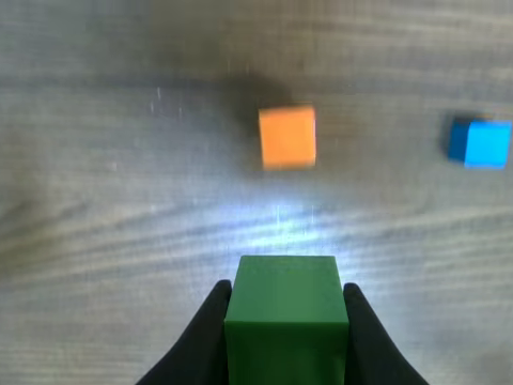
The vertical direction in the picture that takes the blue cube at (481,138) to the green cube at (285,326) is down.
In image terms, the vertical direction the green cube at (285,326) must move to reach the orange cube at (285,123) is up.
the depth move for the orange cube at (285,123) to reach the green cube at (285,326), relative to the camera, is closer
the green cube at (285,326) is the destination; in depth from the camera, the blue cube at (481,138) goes closer
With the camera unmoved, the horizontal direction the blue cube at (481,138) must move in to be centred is left.
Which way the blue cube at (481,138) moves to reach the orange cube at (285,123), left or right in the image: left.
